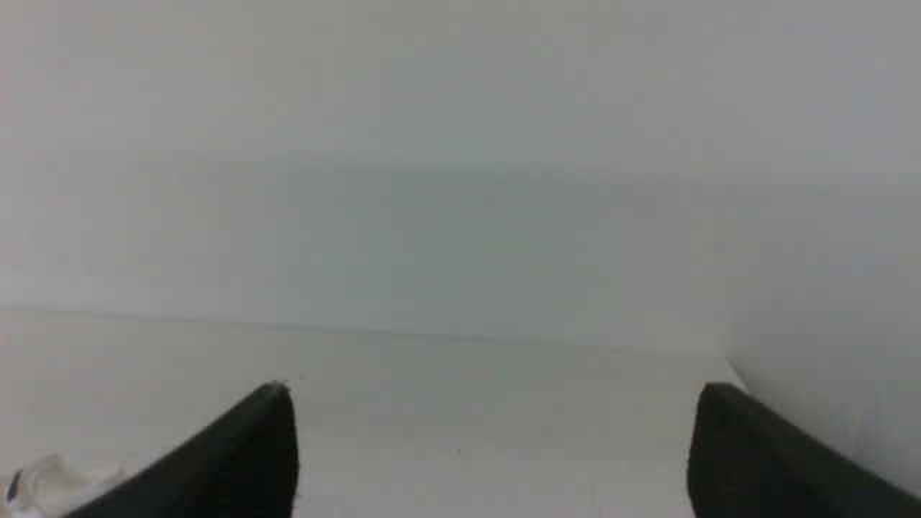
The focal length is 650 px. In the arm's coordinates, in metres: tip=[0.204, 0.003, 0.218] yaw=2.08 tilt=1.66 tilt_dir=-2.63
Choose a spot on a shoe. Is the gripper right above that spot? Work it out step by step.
Shoe: pixel (41, 484)
Going straight down, the gripper lands: below the picture
Error right in the picture ≈ -0.277 m
Error up in the picture ≈ 0.263 m
Picture right, in the arm's axes = (cos(yaw), sin(yaw)) = (cos(2.08), sin(2.08)) = (-0.487, 0.873)
Picture up, in the arm's axes = (-sin(yaw), cos(yaw)) = (-0.873, -0.487)
Move = error right × picture right + error up × picture up = -0.277 × (-0.487, 0.873) + 0.263 × (-0.873, -0.487) = (-0.095, -0.370) m
Goal = tip + move = (0.204, 0.003) + (-0.095, -0.370) = (0.109, -0.367) m
Distance to move = √((-0.095)² + (-0.370)²) = 0.382 m
Lined up (within 0.02 m)? 0.382 ≥ 0.02, so no
